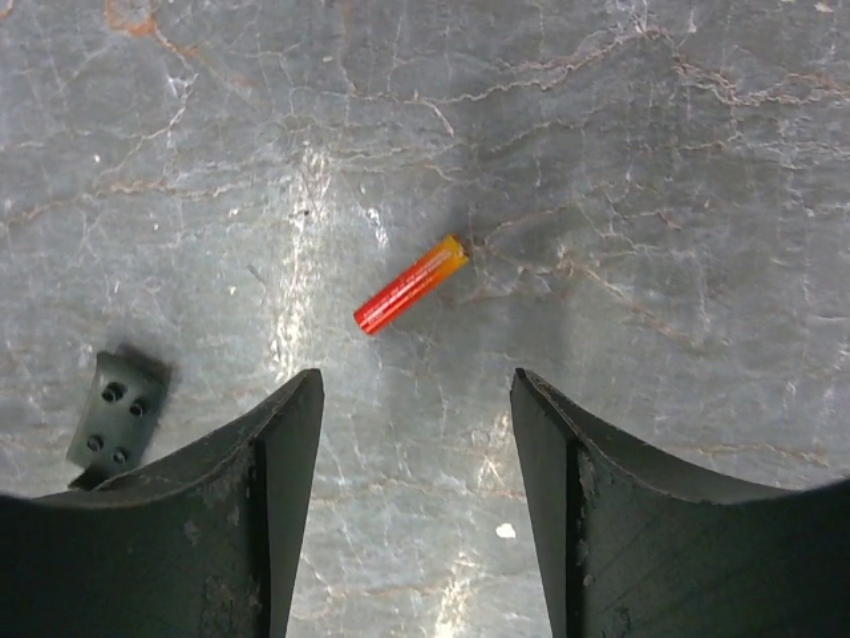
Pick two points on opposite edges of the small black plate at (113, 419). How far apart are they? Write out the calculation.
Real size: about 2.7 cm
Edges: (83, 410), (153, 431)
Size in the image = sqrt((153 - 83)^2 + (431 - 410)^2) = 73 px
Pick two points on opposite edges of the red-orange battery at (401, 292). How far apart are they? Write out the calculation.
Real size: about 4.3 cm
Edges: (360, 327), (461, 245)
Size in the image = sqrt((461 - 360)^2 + (327 - 245)^2) = 130 px
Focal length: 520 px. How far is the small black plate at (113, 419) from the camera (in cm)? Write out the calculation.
Depth = focal length * real size / size in the image = 520 * 2.7 / 73 = 19.2 cm
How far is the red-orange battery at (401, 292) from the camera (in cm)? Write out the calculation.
Depth = focal length * real size / size in the image = 520 * 4.3 / 130 = 17.2 cm
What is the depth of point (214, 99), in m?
0.167
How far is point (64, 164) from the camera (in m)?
0.177
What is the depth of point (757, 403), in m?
0.176
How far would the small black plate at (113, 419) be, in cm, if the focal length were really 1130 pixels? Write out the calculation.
Depth = focal length * real size / size in the image = 1130 * 2.7 / 73 = 41.8 cm
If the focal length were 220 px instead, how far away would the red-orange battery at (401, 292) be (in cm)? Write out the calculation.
Depth = focal length * real size / size in the image = 220 * 4.3 / 130 = 7.3 cm
